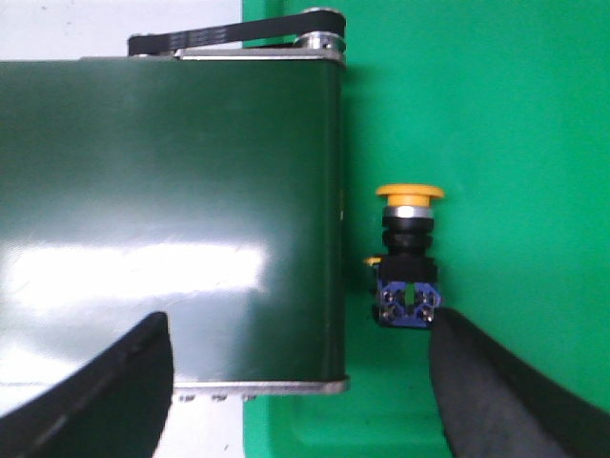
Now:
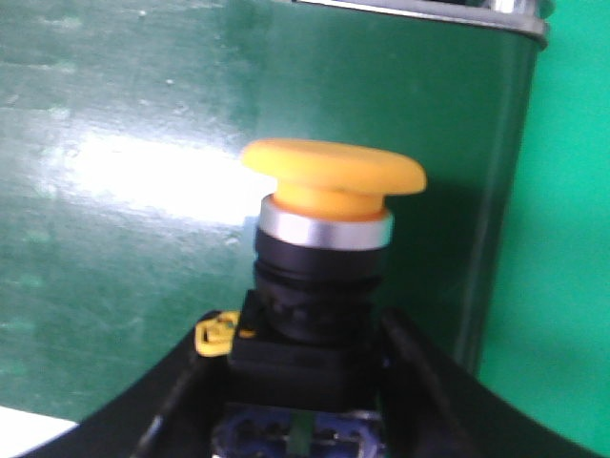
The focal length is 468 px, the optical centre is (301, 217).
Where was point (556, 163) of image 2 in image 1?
[394, 151]
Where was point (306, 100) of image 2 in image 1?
[193, 121]
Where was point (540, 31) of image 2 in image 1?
[338, 58]
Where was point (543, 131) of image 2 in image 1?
[380, 130]
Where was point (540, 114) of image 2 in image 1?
[376, 119]
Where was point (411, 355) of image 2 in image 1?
on the gripper
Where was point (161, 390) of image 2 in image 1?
on the gripper
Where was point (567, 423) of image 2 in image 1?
hidden
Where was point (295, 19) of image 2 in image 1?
[177, 71]
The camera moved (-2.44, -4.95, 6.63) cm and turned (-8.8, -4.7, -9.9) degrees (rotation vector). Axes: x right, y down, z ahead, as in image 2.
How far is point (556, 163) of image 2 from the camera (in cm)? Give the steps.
Match in image 1: (394, 151)
Lens distortion: small
Without the rotation = (394, 151) rotated by (8.8, 4.7, 9.9) degrees = (455, 95)
Disparity in x = 455 - 556 = -101 px
Pixels from centre = 455 - 301 = 154 px
Depth = (focal length * move right - pixels from centre * move ahead) / disparity = (468 * (-2.44) - 154 * 6.63) / (-101) = (-1141.92 - 1021.02) / (-101) = -2162.94 / (-101) = 21.4 cm
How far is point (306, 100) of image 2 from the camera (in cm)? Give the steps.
Match in image 1: (193, 121)
Lens distortion: small
Without the rotation = (193, 121) rotated by (8.8, 4.7, 9.9) degrees = (253, 31)
Disparity in y = 31 - 100 = -69 px
Pixels from centre = 31 - 217 = -186 px
Depth = (focal length * move down - pixels from centre * move ahead) / disparity = (468 * (-4.95) - (-186) * 6.63) / (-69) = (-2316.6 - (-1233.18)) / (-69) = -1083.42 / (-69) = 15.7 cm
